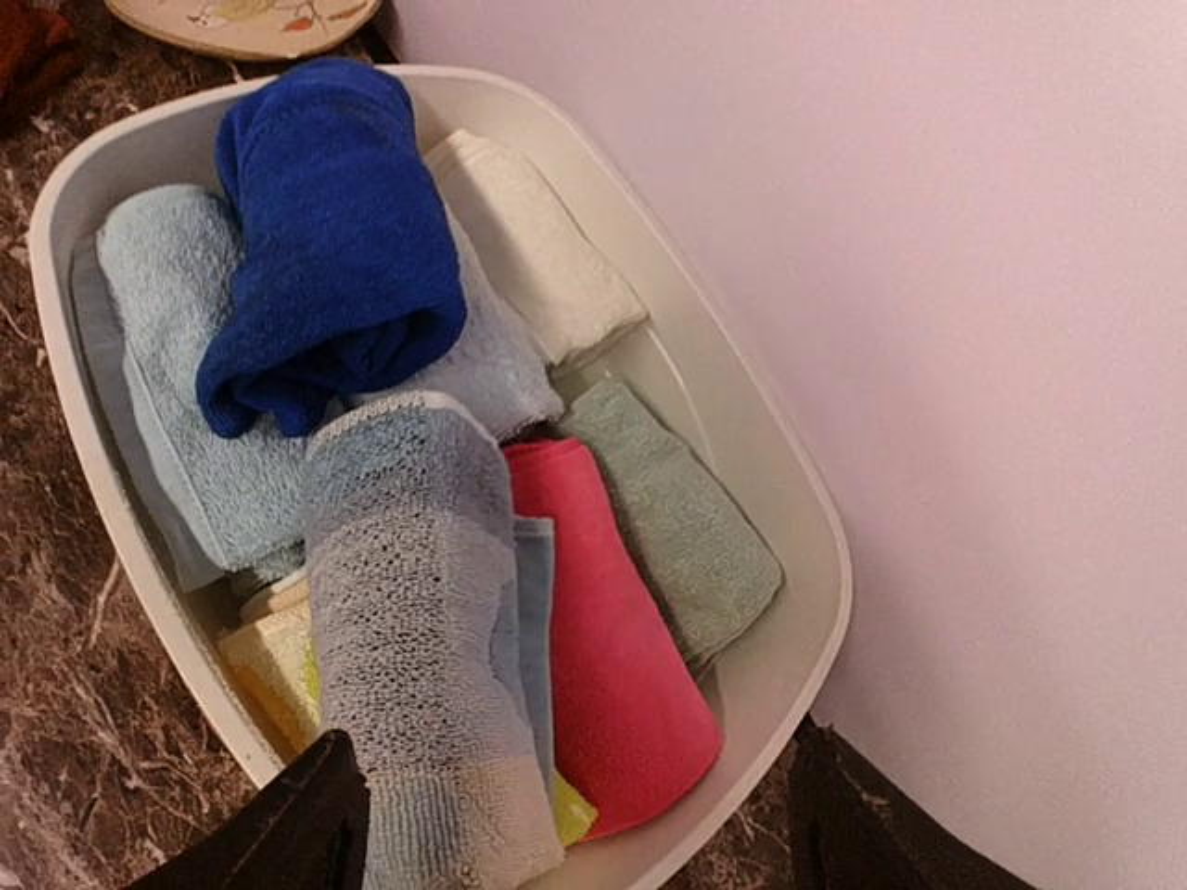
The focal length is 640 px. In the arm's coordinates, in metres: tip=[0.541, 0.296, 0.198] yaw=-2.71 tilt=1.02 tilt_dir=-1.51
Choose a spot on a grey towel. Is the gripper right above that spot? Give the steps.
Grey towel: pixel (711, 573)
Where the gripper would land: (462, 759)
Offset right in the image: about 0.138 m
Offset up in the image: about 0.080 m
Image right, in the arm's axes = (cos(yaw), sin(yaw)) = (cos(-2.71), sin(-2.71)) = (-0.908, -0.418)
Image up, in the arm's axes = (-sin(yaw), cos(yaw)) = (0.418, -0.908)
Move = offset right * image right + offset up * image up = 0.138 * (-0.908, -0.418) + 0.080 * (0.418, -0.908) = (-0.092, -0.130) m
New position = tip + move = (0.541, 0.296) + (-0.092, -0.130) = (0.449, 0.166) m
Length of the move = sqrt((-0.092)^2 + (-0.130)^2) = 0.159 m
Lined up (within 0.02 m)? 0.159 >= 0.02, so no
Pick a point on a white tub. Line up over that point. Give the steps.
White tub: pixel (681, 362)
Where the gripper would land: (462, 759)
Offset right in the image: about 0.127 m
Offset up in the image: about 0.187 m
Image right, in the arm's axes = (cos(yaw), sin(yaw)) = (cos(-2.71), sin(-2.71)) = (-0.908, -0.418)
Image up, in the arm's axes = (-sin(yaw), cos(yaw)) = (0.418, -0.908)
Move = offset right * image right + offset up * image up = 0.127 * (-0.908, -0.418) + 0.187 * (0.418, -0.908) = (-0.037, -0.223) m
New position = tip + move = (0.541, 0.296) + (-0.037, -0.223) = (0.504, 0.073) m
Length of the move = sqrt((-0.037)^2 + (-0.223)^2) = 0.226 m
Lined up before moving (within 0.02 m)? 0.226 >= 0.02, so no
